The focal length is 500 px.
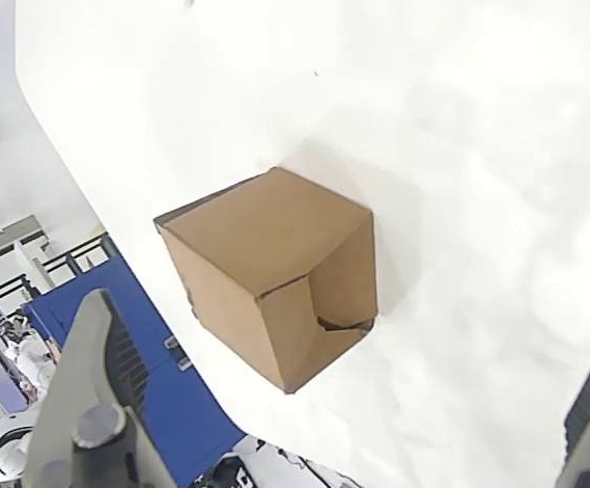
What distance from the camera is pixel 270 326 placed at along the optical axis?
9.56 inches

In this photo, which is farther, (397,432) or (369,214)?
(397,432)

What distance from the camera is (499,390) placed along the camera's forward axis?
0.25 m

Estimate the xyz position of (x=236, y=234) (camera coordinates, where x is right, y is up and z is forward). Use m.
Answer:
(-0.026, 0.005, 0.268)

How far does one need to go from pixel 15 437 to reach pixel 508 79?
2366 millimetres

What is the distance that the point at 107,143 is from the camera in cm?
55.4

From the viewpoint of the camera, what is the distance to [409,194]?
0.23 m

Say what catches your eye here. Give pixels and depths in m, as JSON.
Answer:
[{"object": "carton", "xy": [262, 255], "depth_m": 0.252}]

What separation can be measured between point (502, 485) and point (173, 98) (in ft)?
1.13

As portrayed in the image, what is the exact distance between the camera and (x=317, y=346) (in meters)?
0.27

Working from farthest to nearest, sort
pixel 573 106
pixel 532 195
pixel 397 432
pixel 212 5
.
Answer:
1. pixel 397 432
2. pixel 212 5
3. pixel 532 195
4. pixel 573 106

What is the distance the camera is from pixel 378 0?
0.20 meters

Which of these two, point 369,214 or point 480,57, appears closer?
point 480,57

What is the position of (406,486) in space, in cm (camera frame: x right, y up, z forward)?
(9.7, -19.8, 38.8)

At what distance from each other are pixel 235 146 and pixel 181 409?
1185 mm

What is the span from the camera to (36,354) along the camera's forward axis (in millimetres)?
2275

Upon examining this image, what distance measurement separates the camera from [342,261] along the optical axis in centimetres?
26.1

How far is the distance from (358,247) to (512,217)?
0.293 ft
